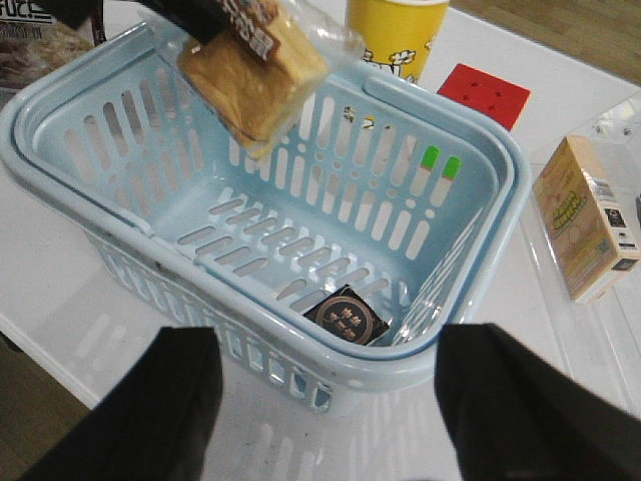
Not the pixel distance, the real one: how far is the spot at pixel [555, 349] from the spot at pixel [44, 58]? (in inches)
24.2 in
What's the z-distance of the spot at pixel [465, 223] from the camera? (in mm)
385 mm
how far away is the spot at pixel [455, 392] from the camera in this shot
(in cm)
9.7 cm
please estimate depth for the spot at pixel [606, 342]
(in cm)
47.4 cm
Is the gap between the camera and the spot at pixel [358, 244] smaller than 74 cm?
Yes
